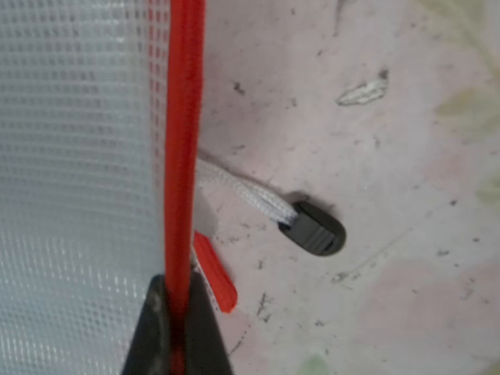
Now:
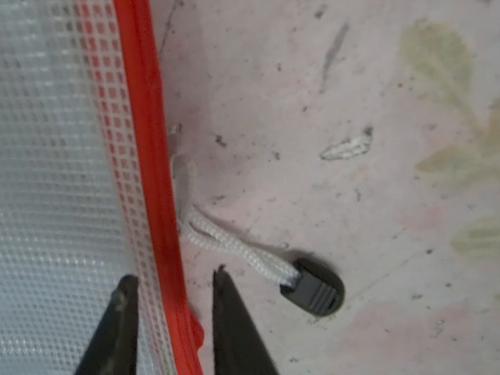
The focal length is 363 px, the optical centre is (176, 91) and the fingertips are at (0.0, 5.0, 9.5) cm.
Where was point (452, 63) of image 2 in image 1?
[465, 0]
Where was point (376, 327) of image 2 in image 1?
[403, 287]
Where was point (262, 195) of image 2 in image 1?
[282, 144]
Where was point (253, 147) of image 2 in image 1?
[270, 94]
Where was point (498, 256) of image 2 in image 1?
out of view
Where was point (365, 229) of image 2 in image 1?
[385, 178]
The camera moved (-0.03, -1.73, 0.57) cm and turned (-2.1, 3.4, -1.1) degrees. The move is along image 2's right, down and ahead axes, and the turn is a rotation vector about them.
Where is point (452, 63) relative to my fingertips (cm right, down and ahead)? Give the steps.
Match in image 1: (465, 0)
Lens distortion: small
Corrected for the turn = (465, 0) rotated by (2.1, -3.4, 1.1) degrees = (436, -5)
Disparity in y = -5 - 63 = -68 px
Pixels from centre = -5 - 91 = -96 px
Depth = (focal length * move down - pixels from centre * move ahead) / disparity = (363 * (-1.73) - (-96) * 0.57) / (-68) = (-627.99 - (-54.72)) / (-68) = -573.27 / (-68) = 8.4 cm
Right of the camera = (x - centre x) * depth / focal length = (452 - 176) * 8.4 / 363 = 6.4 cm
Down from the camera = (y - centre y) * depth / focal length = (63 - 91) * 8.4 / 363 = -0.6 cm
From the fingertips = (right, down, depth) - fingertips = (6.4, -0.6, 8.4) - (0.0, 5.0, 9.5) = (6.4, -5.6, -1.1) cm
Between the fingers? no
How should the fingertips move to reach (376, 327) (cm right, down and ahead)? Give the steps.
Match in image 1: (403, 287)
Lens distortion: small
Corrected for the turn = (403, 287) rotated by (2.1, -3.4, 1.1) degrees = (367, 268)
Disparity in y = 268 - 327 = -59 px
Pixels from centre = 268 - 91 = 177 px
Depth = (focal length * move down - pixels from centre * move ahead) / disparity = (363 * (-1.73) - 177 * 0.57) / (-59) = (-627.99 - 100.89) / (-59) = -728.88 / (-59) = 12.4 cm
Right of the camera ≈ 6.9 cm
Down from the camera ≈ 7.6 cm
From the fingertips = (right, down, depth) - fingertips = (6.9, 7.6, 12.4) - (0.0, 5.0, 9.5) = (6.9, 2.6, 2.9) cm
Between the fingers? no
